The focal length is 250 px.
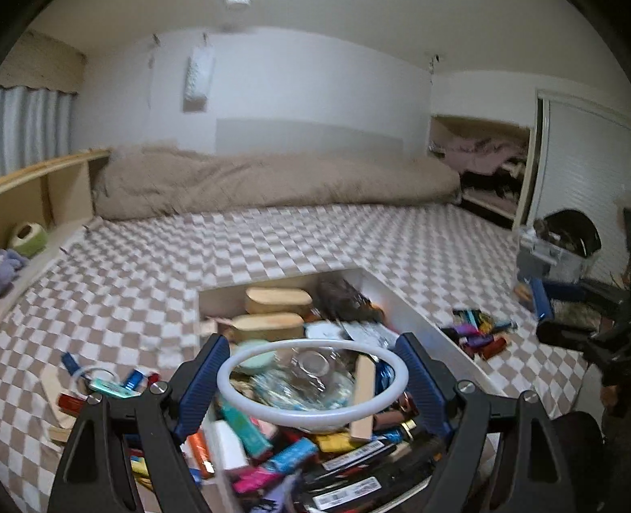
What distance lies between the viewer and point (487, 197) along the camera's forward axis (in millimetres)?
1240

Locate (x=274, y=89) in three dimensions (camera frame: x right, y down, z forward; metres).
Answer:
(-0.210, -0.889, 1.088)

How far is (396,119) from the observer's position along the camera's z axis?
1398mm

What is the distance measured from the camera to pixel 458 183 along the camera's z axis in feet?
4.154

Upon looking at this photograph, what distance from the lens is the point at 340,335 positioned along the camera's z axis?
11.19 inches

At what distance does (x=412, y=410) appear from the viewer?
0.188 m

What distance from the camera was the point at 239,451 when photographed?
15.6 cm

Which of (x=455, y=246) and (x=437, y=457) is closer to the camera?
(x=437, y=457)

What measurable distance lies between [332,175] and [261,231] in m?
0.483

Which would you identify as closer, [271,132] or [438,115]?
[271,132]

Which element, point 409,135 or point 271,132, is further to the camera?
point 409,135

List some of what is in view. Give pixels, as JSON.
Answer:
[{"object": "white ring", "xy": [313, 384]}]

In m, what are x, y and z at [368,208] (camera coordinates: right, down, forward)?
(0.250, -0.231, 1.152)

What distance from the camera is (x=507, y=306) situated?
1.649 ft

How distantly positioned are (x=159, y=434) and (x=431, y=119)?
6.426ft

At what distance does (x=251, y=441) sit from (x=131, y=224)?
36.22 inches

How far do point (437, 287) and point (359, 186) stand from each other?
26.70 inches

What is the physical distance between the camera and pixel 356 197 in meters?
1.127
